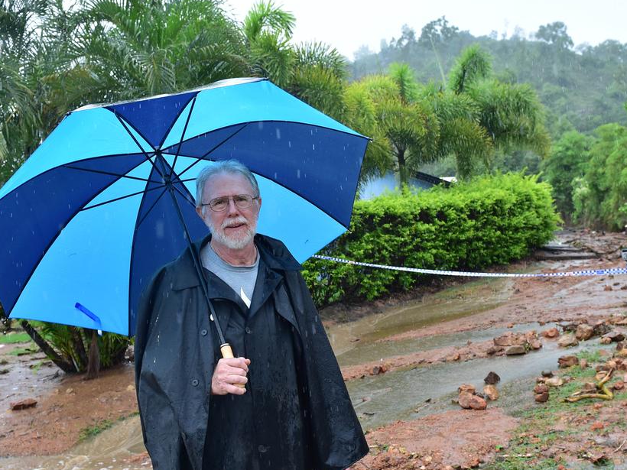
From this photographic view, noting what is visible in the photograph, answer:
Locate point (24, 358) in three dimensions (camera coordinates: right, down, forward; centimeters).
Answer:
(-476, 203, 1217)

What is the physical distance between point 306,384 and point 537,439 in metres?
2.98

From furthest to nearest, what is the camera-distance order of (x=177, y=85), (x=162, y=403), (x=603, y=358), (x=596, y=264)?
(x=596, y=264) → (x=177, y=85) → (x=603, y=358) → (x=162, y=403)

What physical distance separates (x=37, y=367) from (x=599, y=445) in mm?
8594

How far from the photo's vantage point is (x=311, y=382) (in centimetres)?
263

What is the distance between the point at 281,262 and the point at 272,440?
25.0 inches

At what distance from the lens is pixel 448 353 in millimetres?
8643

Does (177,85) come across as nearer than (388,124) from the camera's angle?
Yes

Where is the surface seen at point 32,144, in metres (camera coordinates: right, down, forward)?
(-4.06, -1.32, 10.66)

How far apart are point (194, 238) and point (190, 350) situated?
1.13 metres

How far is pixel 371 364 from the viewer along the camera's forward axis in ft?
29.3

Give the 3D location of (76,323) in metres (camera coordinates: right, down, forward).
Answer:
(-1.11, 0.42, 3.46)

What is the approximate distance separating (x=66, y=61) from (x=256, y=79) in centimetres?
967

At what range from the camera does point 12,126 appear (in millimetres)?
10822

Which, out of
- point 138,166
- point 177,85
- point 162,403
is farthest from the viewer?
point 177,85

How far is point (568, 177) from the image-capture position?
42862 millimetres

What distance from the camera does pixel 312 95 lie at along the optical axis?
15.2m

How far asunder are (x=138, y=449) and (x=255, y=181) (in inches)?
182

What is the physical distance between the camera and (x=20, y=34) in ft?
37.4

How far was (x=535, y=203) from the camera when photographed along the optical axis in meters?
20.1

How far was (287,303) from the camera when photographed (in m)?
2.62

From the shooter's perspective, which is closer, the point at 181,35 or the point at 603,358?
the point at 603,358

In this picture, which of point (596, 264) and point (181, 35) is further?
point (596, 264)
